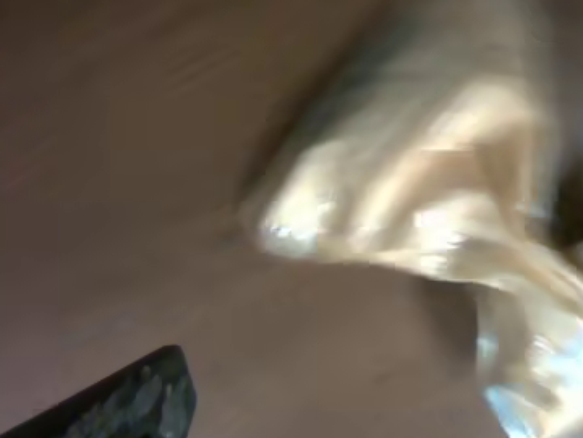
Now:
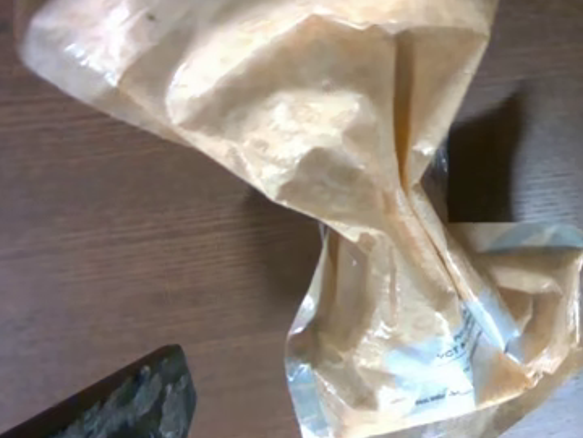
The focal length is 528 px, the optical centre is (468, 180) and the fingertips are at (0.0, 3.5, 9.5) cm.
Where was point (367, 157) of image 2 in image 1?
[486, 228]
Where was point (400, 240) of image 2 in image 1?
[529, 275]
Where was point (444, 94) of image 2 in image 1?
[518, 171]
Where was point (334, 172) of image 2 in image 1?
[469, 246]
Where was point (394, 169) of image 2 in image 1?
[506, 230]
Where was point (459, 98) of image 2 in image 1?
[530, 168]
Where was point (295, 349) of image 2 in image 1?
[487, 379]
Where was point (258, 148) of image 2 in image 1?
[415, 249]
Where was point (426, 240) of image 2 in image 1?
[547, 269]
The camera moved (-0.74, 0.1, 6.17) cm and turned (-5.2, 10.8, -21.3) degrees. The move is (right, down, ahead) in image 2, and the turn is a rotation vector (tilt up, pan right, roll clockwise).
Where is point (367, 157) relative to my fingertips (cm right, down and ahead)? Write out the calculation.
Same point in image 1: (486, 228)
Lens distortion: small
Without the rotation = (486, 228) rotated by (5.2, -10.8, 21.3) degrees = (378, 166)
Disparity in x = 378 - 367 = 11 px
Pixels from centre = 378 - 468 = -90 px
Depth = (focal length × move right - pixels from centre × move ahead) / disparity = (528 × (-0.74) - (-90) × 6.17) / 11 = (-390.72 - (-555.3)) / 11 = 164.58 / 11 = 15.0 cm
Right of the camera = (x - centre x) × depth / focal length = (367 - 468) × 15.0 / 528 = -2.9 cm
Down from the camera = (y - centre y) × depth / focal length = (157 - 180) × 15.0 / 528 = -0.7 cm
From the fingertips = (right, down, depth) - fingertips = (-2.9, -0.7, 15.0) - (0.0, 3.5, 9.5) = (-2.9, -4.2, 5.5) cm
If I closed now, would that point be between the fingertips? no
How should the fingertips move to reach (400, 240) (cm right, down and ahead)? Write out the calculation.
Same point in image 1: (529, 275)
Lens distortion: small, but there's too little parallax to triangulate reliably
Depth by eye ≈ 14.8 cm
Right of the camera = (x - centre x) × depth / focal length = (400 - 468) × 14.8 / 528 = -1.9 cm
Down from the camera = (y - centre y) × depth / focal length = (240 - 180) × 14.8 / 528 = 1.7 cm
From the fingertips = (right, down, depth) - fingertips = (-1.9, 1.7, 14.8) - (0.0, 3.5, 9.5) = (-1.9, -1.8, 5.3) cm
If I closed now, would that point be between the fingertips? no
